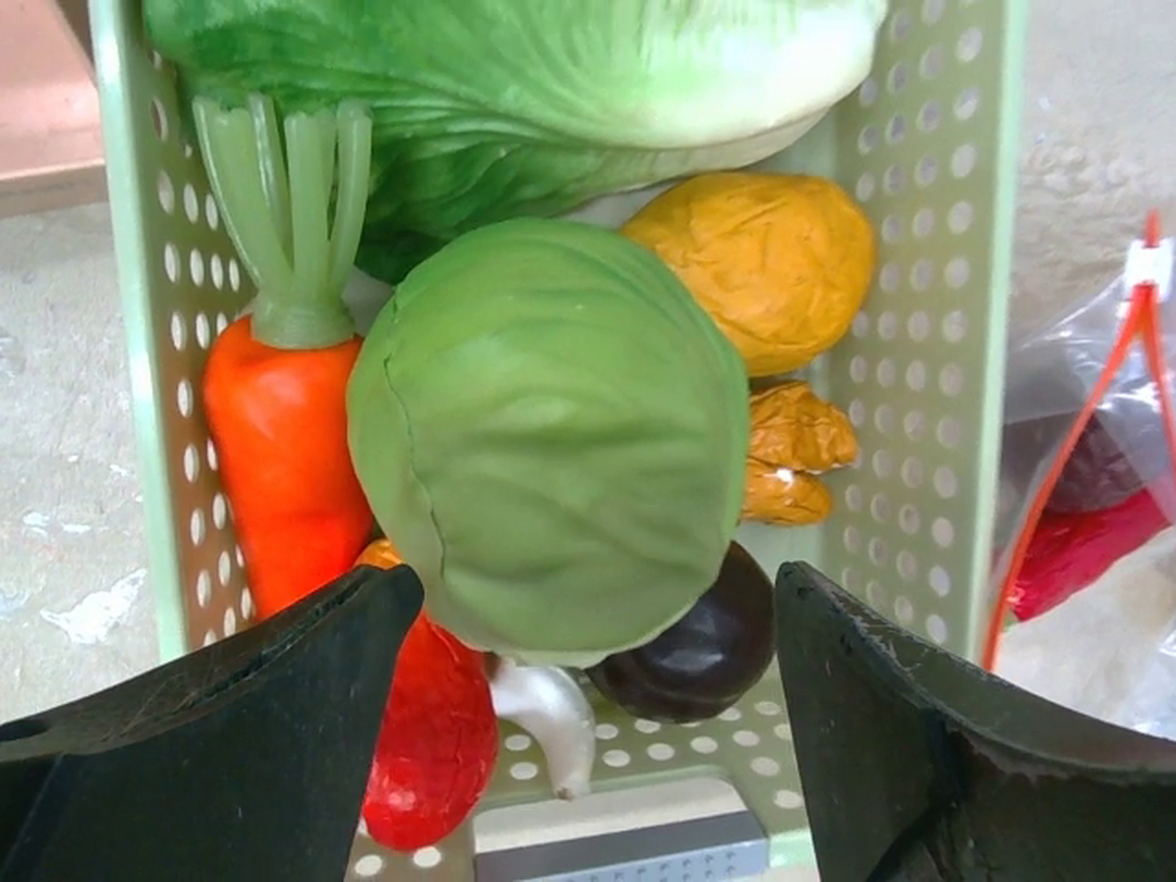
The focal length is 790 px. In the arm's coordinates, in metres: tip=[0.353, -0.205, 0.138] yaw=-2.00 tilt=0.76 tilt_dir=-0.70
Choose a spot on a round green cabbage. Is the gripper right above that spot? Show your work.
Round green cabbage: at (548, 399)
Where the gripper would land: (587, 577)
Offset right in the picture ≈ -0.008 m
Offset up in the picture ≈ 0.033 m
Picture right, in the arm's axes = (cos(yaw), sin(yaw)) = (cos(-2.00), sin(-2.00)) = (-0.416, -0.909)
Picture up, in the arm's axes = (-sin(yaw), cos(yaw)) = (0.909, -0.416)
Move = offset right · picture right + offset up · picture up = -0.008 · (-0.416, -0.909) + 0.033 · (0.909, -0.416) = (0.033, -0.006) m
Goal = tip + move = (0.353, -0.205) + (0.033, -0.006) = (0.386, -0.211) m
Distance to move = √(0.033² + (-0.006)²) = 0.034 m
Lined up (within 0.02 m)? 0.034 ≥ 0.02, so no
